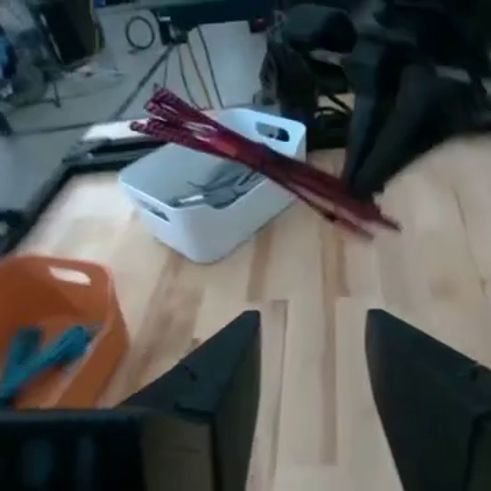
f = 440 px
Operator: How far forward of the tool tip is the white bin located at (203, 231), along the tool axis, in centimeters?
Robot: 33.0 centimeters.
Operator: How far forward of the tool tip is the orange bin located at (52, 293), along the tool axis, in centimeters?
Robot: 29.5 centimeters.
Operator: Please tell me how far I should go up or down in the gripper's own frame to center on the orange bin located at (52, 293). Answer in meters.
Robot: 0.134 meters down.
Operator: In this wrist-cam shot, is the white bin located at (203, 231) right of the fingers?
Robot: No.
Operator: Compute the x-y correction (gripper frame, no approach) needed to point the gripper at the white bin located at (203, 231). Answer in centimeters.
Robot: 8.1 centimeters to the left, then 8.0 centimeters down.
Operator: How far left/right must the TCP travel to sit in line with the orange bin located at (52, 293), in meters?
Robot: 0.228 meters to the left.
